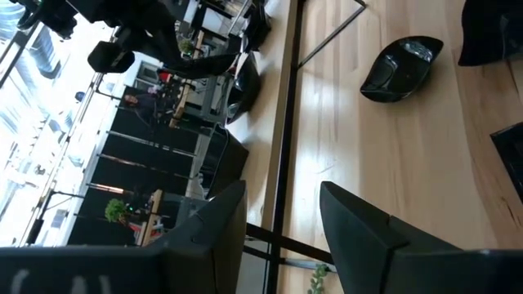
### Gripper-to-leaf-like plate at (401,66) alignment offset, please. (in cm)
15.4 right and 4.1 up

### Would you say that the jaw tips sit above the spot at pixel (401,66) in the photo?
no

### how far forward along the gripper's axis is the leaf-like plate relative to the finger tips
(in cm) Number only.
23.2

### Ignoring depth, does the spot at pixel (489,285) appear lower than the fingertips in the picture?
yes

